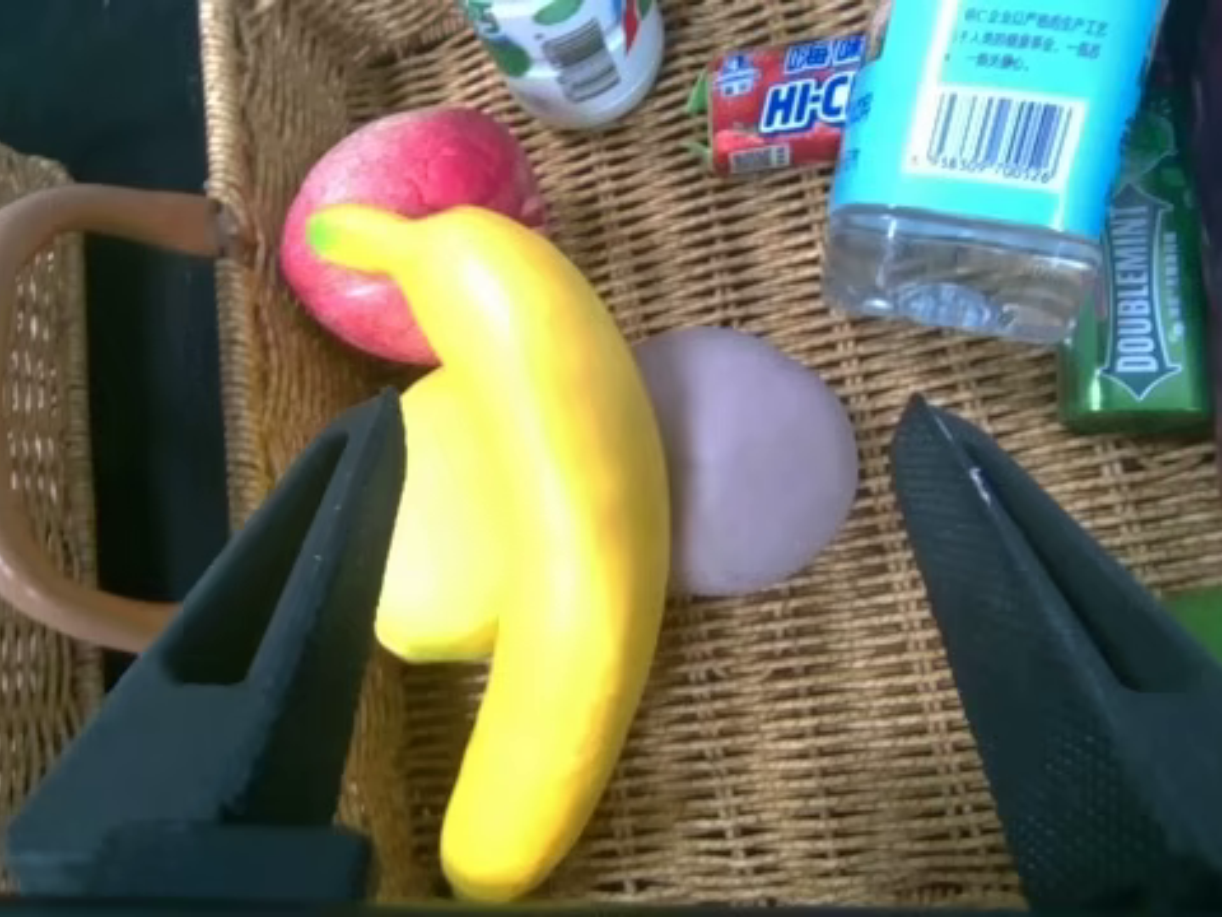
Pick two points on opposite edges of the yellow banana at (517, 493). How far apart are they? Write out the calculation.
Physical size ≈ 14.3 cm
Edges: (458, 209), (587, 822)
Apparent size = √((587 − 458)² + (822 − 209)²) = 626 px
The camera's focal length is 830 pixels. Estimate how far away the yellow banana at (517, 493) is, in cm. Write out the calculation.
Depth = focal length × physical size ÷ apparent size = 830 × 14.3 ÷ 626 = 19.0 cm
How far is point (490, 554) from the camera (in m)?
0.198
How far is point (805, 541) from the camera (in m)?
0.201
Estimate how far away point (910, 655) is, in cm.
21.6
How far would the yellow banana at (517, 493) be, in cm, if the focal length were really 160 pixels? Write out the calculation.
Depth = focal length × physical size ÷ apparent size = 160 × 14.3 ÷ 626 = 3.7 cm
